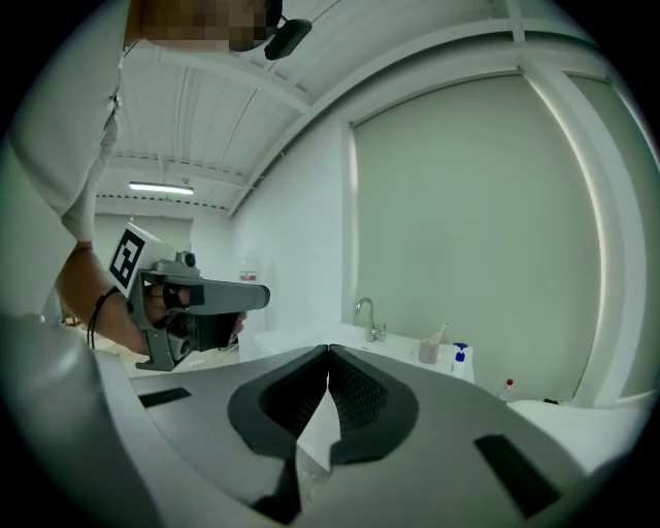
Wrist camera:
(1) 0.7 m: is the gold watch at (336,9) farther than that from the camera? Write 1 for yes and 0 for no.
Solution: Not found.
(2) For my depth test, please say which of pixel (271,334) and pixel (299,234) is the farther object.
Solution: pixel (299,234)
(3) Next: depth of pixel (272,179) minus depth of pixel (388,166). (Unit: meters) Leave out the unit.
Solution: 1.06
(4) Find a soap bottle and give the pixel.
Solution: (459,354)
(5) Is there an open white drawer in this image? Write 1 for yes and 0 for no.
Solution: 0
